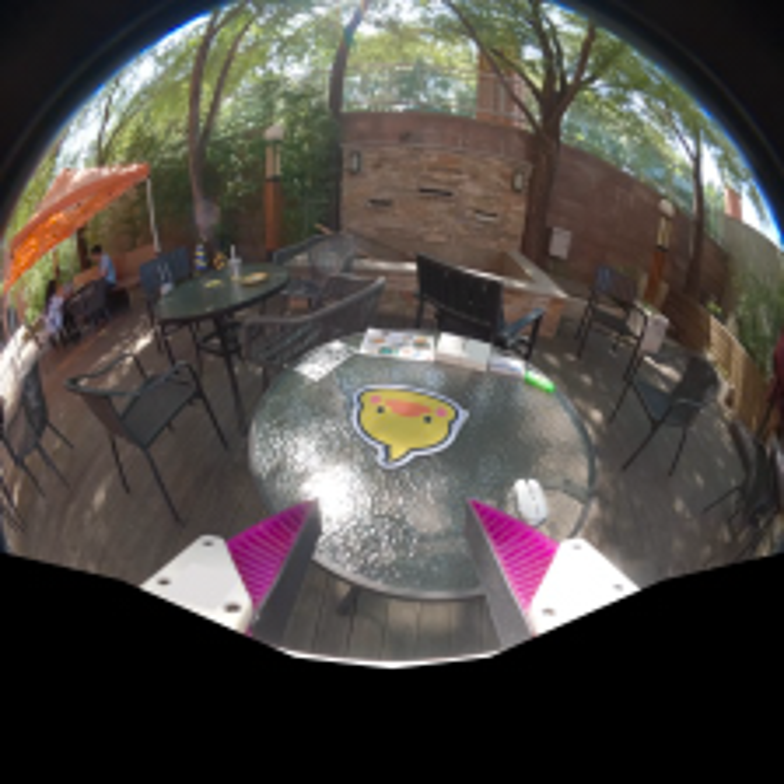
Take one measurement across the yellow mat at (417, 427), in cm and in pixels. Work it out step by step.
True span ≈ 22.3 cm
Endpoints: (355, 427), (460, 427)
Span in the image = 460 − 355 = 105 px
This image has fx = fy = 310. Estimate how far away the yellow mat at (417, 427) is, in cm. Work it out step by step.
Depth = focal length × true span / span in the image = 310 × 22.3 / 105 = 65.8 cm
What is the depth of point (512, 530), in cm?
11.6
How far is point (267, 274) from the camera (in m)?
1.470
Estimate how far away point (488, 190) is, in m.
3.373
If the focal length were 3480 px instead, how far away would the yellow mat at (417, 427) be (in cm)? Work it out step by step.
Depth = focal length × true span / span in the image = 3480 × 22.3 / 105 = 739.1 cm
